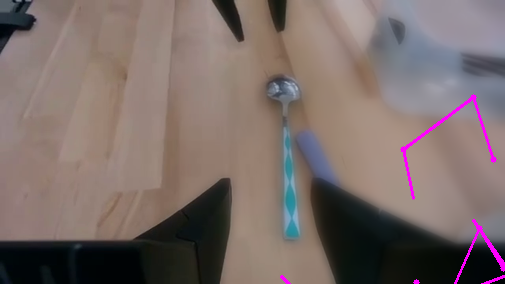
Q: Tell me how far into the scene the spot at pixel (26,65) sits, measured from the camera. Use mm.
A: 288
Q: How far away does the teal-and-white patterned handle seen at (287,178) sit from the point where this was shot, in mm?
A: 214
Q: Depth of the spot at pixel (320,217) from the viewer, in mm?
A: 96
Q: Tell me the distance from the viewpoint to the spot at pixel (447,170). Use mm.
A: 227
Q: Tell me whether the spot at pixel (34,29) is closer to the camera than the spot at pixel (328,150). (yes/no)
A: no
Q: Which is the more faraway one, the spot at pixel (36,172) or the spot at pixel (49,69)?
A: spot at pixel (49,69)
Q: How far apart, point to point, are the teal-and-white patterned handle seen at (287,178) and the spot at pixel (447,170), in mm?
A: 146
